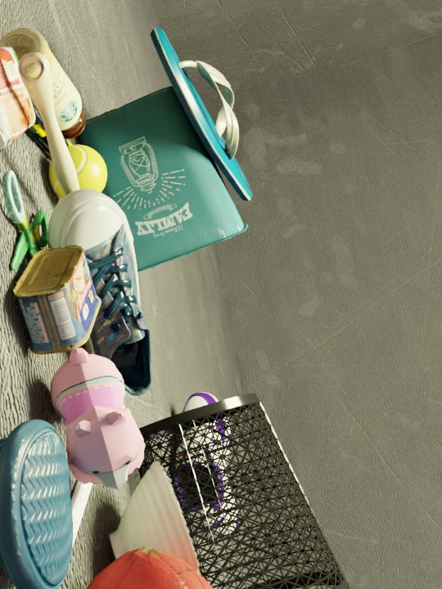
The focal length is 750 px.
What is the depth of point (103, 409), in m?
0.582
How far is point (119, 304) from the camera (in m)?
0.714
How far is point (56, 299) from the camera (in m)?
0.636
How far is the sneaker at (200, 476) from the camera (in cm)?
115.9
